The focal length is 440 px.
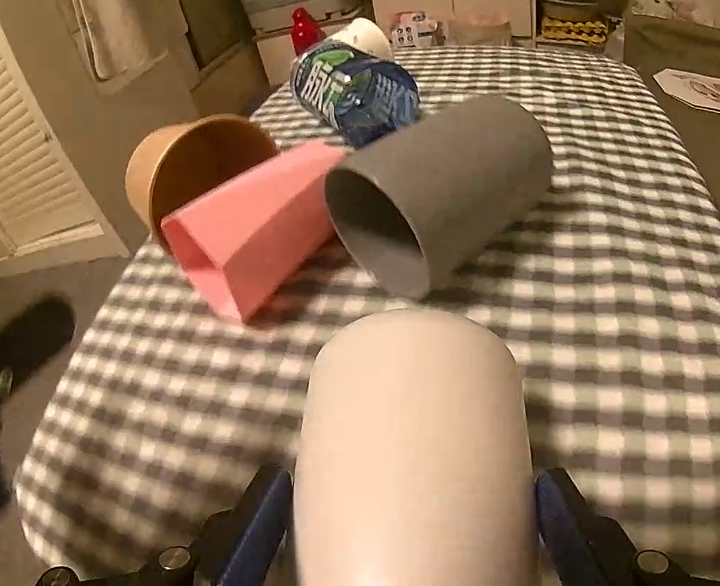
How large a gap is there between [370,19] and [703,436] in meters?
2.204

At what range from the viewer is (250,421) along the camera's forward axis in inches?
7.26

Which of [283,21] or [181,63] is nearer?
[181,63]

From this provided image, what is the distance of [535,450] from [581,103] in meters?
0.316

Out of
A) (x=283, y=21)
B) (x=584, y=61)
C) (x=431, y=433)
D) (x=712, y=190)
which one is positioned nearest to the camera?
(x=431, y=433)

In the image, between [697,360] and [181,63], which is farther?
[181,63]

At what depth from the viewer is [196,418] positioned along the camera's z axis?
0.192 metres

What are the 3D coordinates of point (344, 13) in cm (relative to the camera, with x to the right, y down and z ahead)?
(-11.1, -127.4, 170.2)

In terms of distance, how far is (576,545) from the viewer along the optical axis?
2.89 inches

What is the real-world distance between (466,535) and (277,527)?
0.150ft

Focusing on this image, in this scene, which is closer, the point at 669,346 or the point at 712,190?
the point at 669,346

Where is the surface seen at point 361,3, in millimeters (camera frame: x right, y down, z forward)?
(-40, -1396, 1783)

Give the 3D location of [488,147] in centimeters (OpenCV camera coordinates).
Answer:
(5.5, -6.7, 18.4)

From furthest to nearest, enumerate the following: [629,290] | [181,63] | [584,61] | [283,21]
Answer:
1. [283,21]
2. [181,63]
3. [584,61]
4. [629,290]

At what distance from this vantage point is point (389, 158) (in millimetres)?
176

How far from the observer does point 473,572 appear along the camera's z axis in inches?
2.95

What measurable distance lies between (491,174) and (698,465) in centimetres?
15.0

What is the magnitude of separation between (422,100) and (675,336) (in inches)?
11.61

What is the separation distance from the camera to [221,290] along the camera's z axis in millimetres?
235

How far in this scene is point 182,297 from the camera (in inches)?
9.96

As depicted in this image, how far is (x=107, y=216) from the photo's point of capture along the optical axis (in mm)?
1155

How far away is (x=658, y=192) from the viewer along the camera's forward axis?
230 millimetres

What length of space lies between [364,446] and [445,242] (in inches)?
3.98
